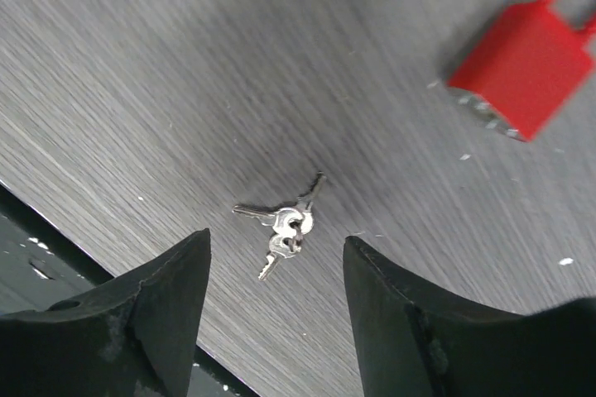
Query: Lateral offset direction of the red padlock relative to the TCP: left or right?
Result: right
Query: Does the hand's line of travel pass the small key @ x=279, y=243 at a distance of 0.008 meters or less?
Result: no
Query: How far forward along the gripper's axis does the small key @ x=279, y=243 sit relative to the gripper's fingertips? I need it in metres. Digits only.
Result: 0.010
